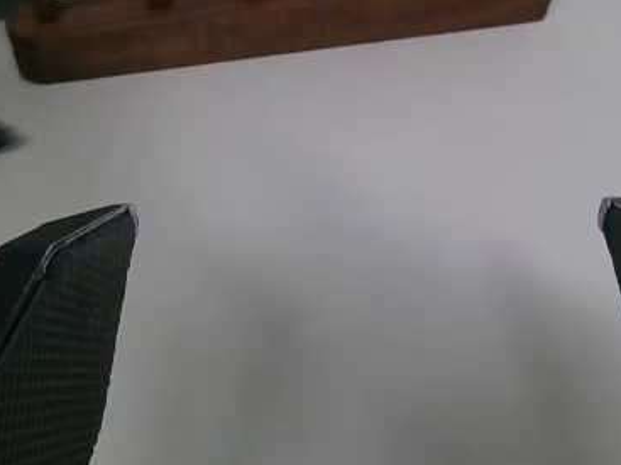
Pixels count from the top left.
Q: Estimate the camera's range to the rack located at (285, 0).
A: About 24.2 cm
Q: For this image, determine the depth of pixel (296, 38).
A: About 25.4 cm
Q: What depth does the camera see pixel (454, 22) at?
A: About 27.0 cm
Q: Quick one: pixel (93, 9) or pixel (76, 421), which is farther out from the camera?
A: Pixel (93, 9)
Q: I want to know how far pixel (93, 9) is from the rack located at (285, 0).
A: About 6.9 cm
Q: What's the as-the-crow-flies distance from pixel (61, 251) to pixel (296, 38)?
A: About 19.5 cm
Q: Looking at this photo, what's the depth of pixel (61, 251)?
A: About 7.6 cm
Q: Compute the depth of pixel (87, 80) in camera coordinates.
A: About 24.0 cm
